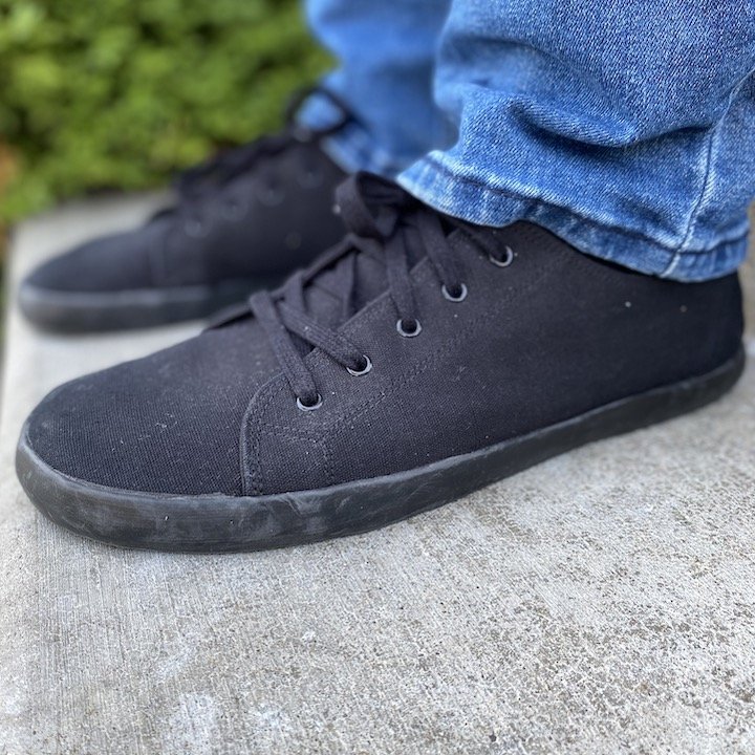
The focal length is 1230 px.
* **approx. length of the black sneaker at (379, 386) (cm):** 28.3
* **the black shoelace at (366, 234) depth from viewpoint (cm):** 49.5
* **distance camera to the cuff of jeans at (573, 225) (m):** 0.473
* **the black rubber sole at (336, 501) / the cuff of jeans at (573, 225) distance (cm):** 13.9
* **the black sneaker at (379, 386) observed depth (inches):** 18.2
